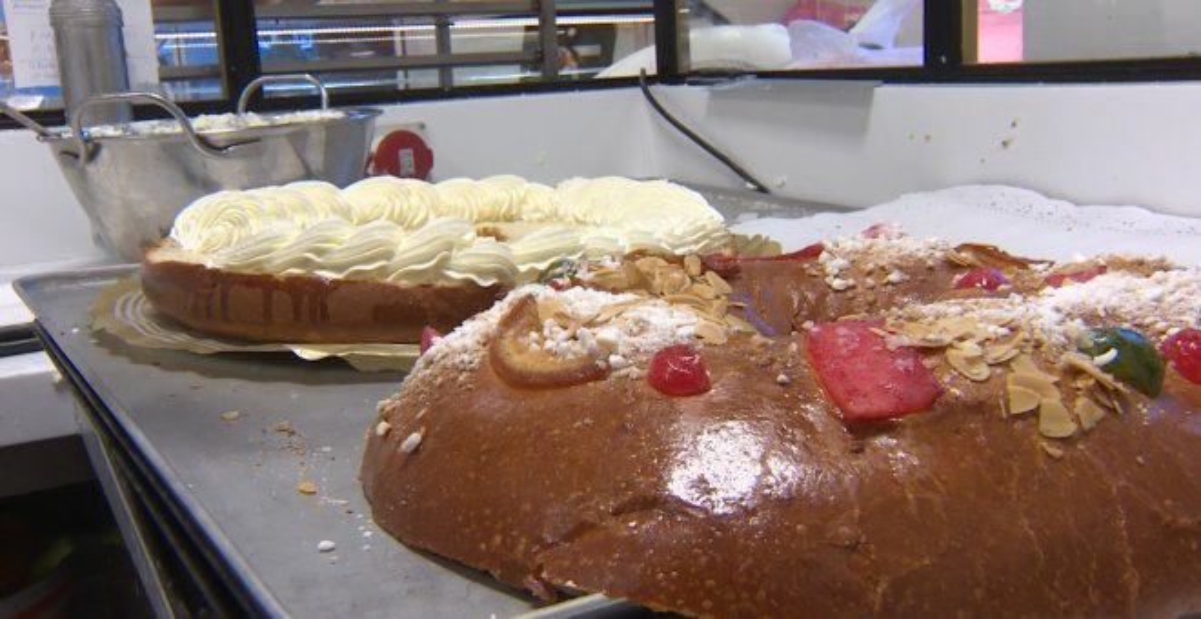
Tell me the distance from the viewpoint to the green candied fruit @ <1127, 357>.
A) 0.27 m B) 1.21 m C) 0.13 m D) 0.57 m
D)
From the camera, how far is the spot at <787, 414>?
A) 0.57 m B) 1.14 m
A)
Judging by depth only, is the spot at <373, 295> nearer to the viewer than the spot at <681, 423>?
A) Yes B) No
B)
